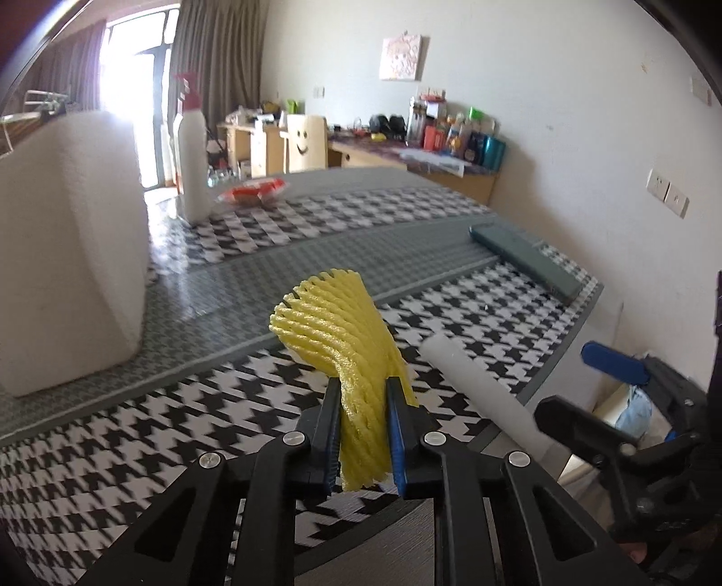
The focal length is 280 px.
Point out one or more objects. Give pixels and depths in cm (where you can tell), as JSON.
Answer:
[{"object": "large white foam box", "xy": [72, 271]}, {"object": "white pump bottle", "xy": [192, 162], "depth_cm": 23.8}, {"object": "yellow foam net sleeve", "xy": [343, 334]}, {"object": "white foam roll", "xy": [479, 388], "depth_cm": 14.4}, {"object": "red packet", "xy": [253, 192], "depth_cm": 31.8}]

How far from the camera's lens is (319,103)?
5.644 feet

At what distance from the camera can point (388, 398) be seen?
10.2 centimetres

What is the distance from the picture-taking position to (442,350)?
0.524 ft

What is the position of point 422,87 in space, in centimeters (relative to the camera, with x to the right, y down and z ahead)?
(29.9, -115.0, 104.0)

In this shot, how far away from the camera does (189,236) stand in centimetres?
25.6

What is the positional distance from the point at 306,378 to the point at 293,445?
7.5 centimetres

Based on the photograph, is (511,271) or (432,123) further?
(432,123)

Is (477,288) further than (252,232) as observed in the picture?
No

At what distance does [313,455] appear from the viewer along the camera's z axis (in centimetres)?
7.5

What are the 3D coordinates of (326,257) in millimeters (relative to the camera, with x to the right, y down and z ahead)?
(-33, -51, 246)

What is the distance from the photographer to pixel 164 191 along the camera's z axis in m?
2.48

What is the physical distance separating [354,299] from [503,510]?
0.377ft

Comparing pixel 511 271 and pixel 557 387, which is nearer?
pixel 557 387

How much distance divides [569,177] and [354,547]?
3.848ft

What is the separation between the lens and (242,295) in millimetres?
196

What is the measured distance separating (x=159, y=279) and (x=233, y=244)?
0.275ft

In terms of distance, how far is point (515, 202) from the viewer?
0.96 m
